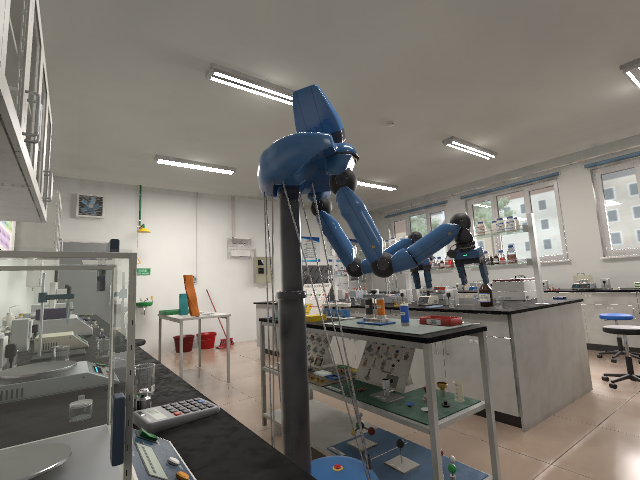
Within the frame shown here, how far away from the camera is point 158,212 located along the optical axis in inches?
257.69

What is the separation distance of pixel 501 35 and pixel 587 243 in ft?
13.941

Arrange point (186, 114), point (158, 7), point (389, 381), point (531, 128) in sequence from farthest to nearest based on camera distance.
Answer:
1. point (531, 128)
2. point (186, 114)
3. point (158, 7)
4. point (389, 381)

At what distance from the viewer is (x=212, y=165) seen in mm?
5460

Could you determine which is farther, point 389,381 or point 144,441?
point 389,381

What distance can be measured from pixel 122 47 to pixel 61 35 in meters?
0.411

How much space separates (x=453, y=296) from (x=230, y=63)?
2.985m

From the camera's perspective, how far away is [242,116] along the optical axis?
13.137 ft

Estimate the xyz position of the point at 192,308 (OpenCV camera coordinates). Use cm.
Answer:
(-150.1, 80.6, 402.0)

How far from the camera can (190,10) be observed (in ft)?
8.052

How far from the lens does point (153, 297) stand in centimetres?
630.2

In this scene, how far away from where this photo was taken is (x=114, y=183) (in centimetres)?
617.5

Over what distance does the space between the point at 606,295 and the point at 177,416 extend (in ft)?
19.330

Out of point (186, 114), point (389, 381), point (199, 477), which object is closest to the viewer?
point (199, 477)

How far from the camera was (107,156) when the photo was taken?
498.6 centimetres

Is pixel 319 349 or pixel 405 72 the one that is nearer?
pixel 319 349

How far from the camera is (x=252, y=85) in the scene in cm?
327.2

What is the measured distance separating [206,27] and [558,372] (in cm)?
397.4

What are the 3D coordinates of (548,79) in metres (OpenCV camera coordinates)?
(2.363, -1.660, 3.532)

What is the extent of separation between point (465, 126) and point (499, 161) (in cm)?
189.0

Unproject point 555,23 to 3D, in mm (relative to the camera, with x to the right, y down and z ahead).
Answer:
(1893, -1741, 2746)

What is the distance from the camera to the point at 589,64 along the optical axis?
130.28 inches

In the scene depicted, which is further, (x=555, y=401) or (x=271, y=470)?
(x=555, y=401)
